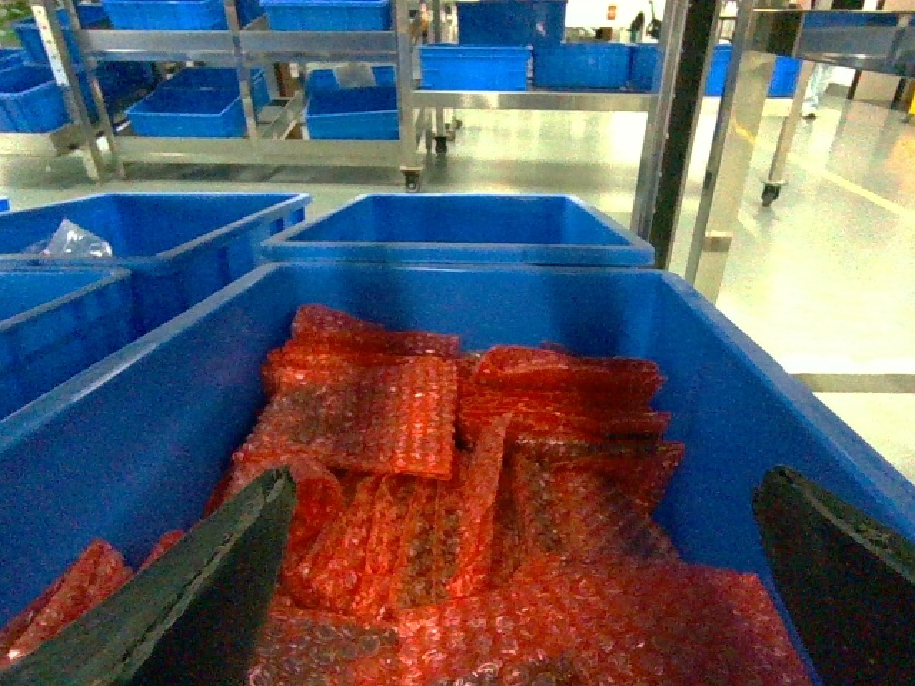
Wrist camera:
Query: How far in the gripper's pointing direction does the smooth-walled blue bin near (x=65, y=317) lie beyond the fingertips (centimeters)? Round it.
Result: 29 cm from the fingertips.
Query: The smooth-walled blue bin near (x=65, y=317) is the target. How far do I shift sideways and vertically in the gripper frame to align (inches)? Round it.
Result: Move 12 in to the left and 4 in down.
